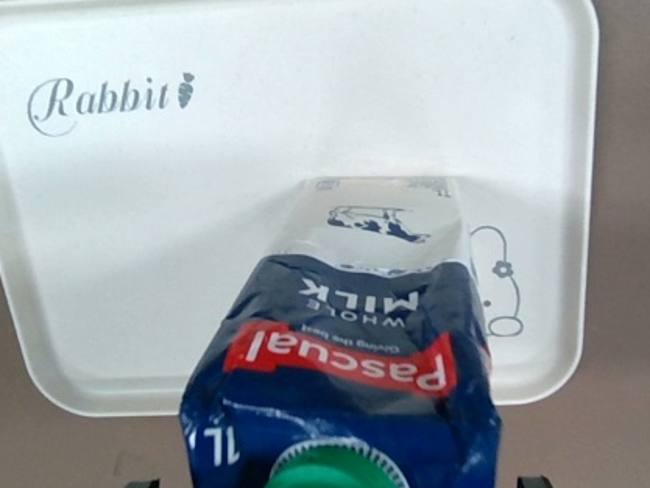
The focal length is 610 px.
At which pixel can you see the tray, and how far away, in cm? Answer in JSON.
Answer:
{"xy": [189, 205], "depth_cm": 31.3}

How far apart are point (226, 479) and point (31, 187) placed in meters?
0.25

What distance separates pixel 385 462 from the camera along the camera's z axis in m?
0.12

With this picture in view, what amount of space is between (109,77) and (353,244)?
0.543ft

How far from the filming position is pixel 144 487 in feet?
0.47

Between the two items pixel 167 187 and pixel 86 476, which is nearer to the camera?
pixel 167 187

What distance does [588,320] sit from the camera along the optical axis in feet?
1.02

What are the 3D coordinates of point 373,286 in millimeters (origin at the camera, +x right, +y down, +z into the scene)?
(14, 12, 174)

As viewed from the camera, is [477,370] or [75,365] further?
[75,365]

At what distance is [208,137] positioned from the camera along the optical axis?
30.1 cm

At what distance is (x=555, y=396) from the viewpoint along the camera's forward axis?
32.5 cm

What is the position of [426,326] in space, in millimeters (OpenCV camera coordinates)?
(26, 21, 151)

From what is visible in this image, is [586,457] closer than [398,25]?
No

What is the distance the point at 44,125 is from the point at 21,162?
0.02 meters

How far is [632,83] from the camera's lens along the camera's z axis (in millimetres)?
274

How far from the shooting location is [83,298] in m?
0.34

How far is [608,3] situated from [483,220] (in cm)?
11.3

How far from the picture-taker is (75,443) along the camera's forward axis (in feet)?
1.21
